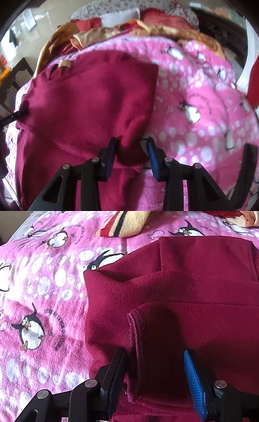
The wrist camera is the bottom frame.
> Taking depth into account, what's the distance between the pink penguin-print bedspread near (31, 299) and point (166, 392)?
The vector from the pink penguin-print bedspread near (31, 299) to point (166, 392) has a length of 181 millimetres.
> What's the z-distance of the pink penguin-print bedspread near (31, 299) from the camera?
In camera coordinates, the pink penguin-print bedspread near (31, 299) has a depth of 179 millimetres.
> Find the distance between point (105, 291) and the camera.
The distance between the lens and point (105, 291) is 138 millimetres.
